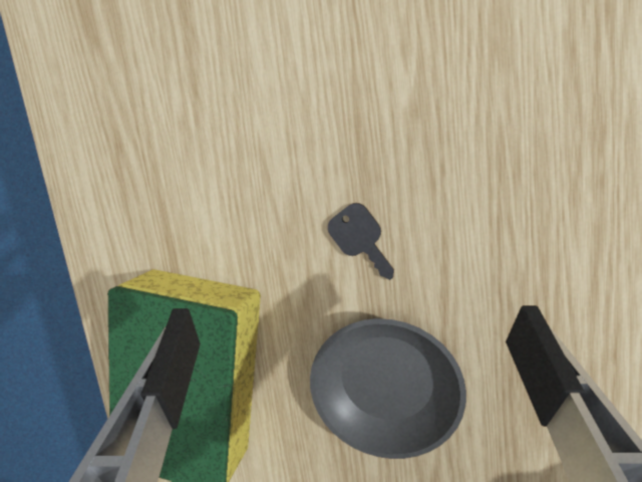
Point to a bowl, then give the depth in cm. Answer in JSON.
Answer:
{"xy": [388, 389], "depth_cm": 22.9}

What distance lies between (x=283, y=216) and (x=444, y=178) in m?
0.088

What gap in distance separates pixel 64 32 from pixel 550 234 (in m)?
0.284

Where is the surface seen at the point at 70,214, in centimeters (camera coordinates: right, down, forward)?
(-15.9, -1.7, 25.6)

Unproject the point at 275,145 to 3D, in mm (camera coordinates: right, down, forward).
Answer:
(-25, -52, 218)

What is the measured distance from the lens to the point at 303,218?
0.223 m

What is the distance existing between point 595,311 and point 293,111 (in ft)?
0.597

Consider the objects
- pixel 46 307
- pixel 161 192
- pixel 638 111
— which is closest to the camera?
pixel 638 111

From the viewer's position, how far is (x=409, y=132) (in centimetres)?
20.1

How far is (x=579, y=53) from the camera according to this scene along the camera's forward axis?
179mm

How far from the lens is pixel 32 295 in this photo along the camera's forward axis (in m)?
1.327

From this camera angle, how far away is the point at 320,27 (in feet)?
0.656

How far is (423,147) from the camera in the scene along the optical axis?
201mm

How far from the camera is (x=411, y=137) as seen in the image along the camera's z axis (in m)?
0.202

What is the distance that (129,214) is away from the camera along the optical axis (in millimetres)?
247

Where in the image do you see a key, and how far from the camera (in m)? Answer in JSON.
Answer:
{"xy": [359, 236], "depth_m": 0.215}

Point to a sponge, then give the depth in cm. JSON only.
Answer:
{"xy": [216, 372], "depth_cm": 21.1}

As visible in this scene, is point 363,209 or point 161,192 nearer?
point 363,209

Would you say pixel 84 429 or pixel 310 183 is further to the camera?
pixel 84 429

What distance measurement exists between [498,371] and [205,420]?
0.160 metres
